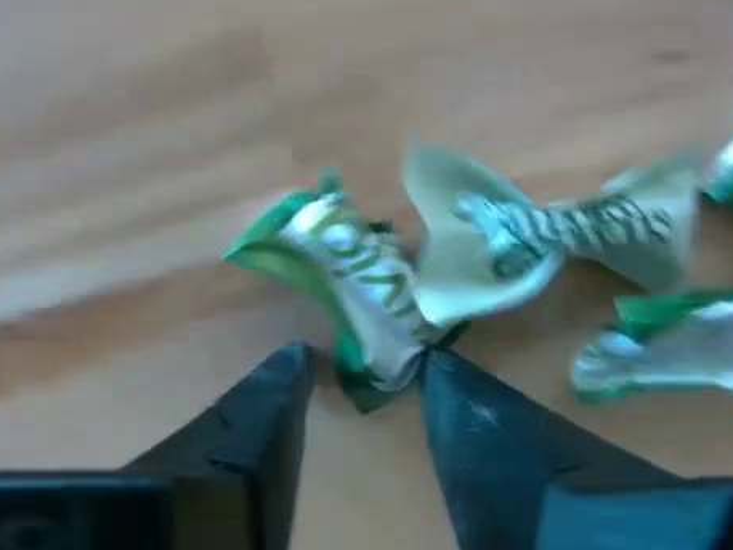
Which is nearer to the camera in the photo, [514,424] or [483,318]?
[514,424]

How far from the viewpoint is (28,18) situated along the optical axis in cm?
8.4

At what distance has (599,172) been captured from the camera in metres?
0.096

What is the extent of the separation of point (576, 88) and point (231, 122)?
2.35 inches

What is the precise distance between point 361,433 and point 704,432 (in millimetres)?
68

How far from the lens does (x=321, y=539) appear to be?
0.353 ft

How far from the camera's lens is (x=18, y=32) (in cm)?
8.4

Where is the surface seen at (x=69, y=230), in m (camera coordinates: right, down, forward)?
(-0.053, -0.008, 0.087)

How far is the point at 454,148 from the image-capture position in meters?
0.093

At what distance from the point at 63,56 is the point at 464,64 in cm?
6.9

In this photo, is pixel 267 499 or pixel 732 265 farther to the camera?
pixel 732 265

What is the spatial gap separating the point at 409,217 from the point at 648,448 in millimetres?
67

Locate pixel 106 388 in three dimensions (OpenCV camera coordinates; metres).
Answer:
(-0.049, 0.021, 0.092)

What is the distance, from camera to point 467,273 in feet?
0.315

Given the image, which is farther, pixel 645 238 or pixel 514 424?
pixel 645 238

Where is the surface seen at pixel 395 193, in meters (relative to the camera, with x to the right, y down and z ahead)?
(0.005, -0.015, 0.095)

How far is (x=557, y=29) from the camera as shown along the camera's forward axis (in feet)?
0.298

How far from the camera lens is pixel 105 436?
0.312 feet

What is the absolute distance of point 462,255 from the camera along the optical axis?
9.6 cm

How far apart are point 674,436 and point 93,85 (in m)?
0.128

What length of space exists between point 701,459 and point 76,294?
0.412 ft
